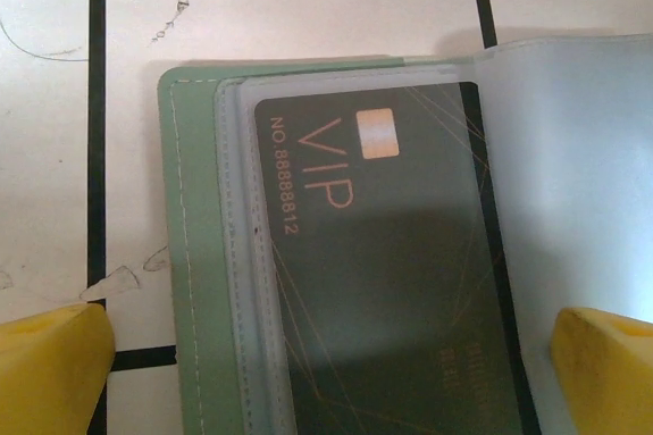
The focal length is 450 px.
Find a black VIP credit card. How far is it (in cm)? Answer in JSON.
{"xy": [395, 292], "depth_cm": 9.4}
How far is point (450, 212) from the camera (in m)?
0.099
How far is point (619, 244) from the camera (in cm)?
9.6
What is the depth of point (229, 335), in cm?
8.9
